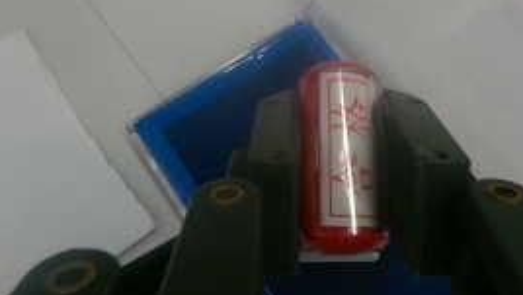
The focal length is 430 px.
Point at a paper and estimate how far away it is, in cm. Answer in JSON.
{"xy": [8, 192], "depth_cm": 16.0}
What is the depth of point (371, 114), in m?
0.10
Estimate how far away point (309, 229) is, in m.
0.09
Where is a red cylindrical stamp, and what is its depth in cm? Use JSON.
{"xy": [340, 225], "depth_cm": 8.7}
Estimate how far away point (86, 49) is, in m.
0.18
